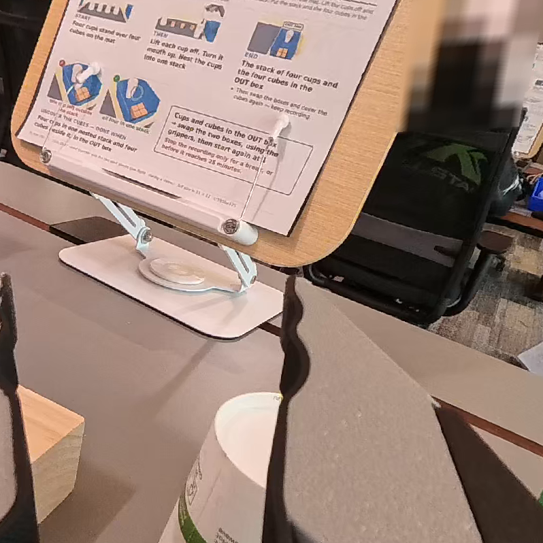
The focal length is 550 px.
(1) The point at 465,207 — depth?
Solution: 179.8 centimetres
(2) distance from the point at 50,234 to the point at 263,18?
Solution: 33.1 centimetres
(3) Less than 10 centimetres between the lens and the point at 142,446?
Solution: Nope
